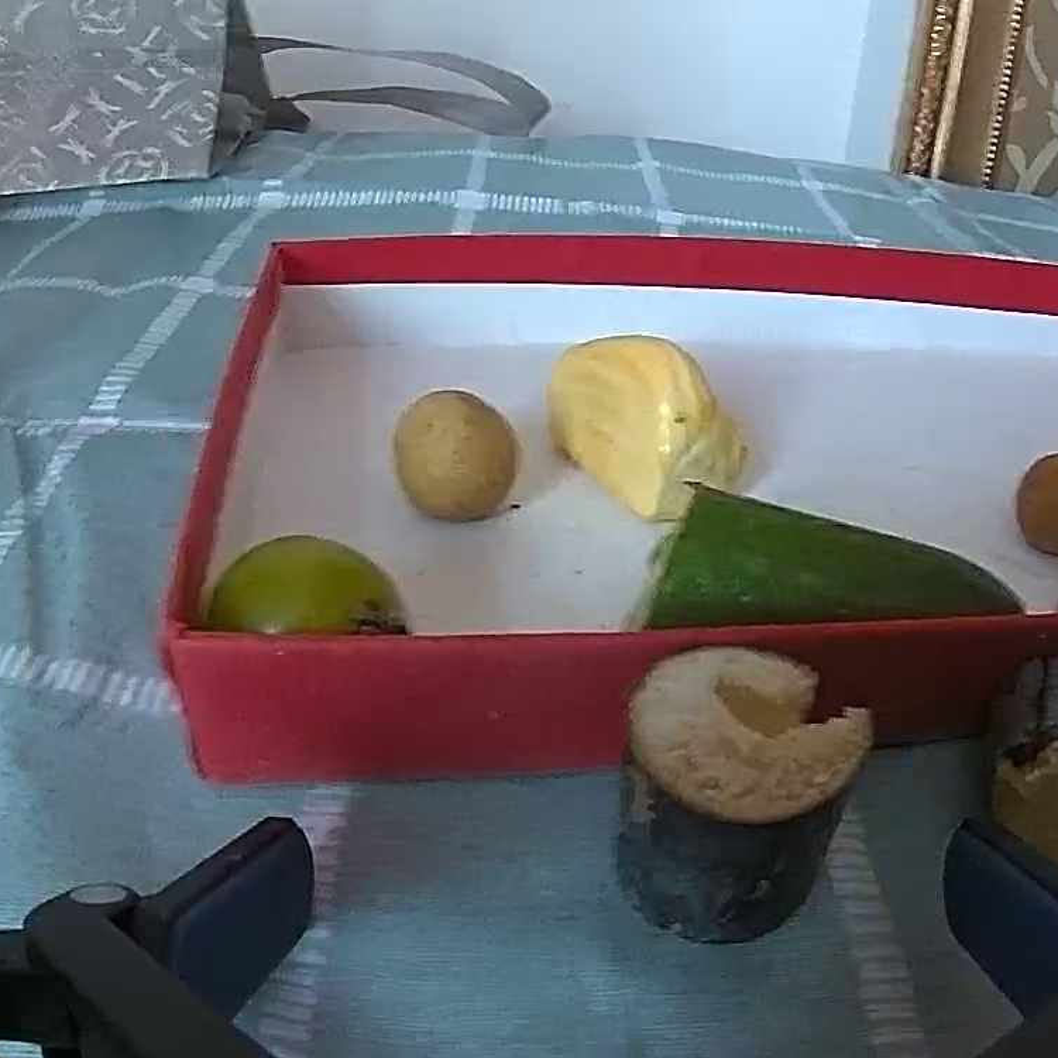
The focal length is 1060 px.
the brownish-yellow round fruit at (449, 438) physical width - 1.1 inches
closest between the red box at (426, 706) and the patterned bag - The red box
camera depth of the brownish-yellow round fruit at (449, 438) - 8.9 inches
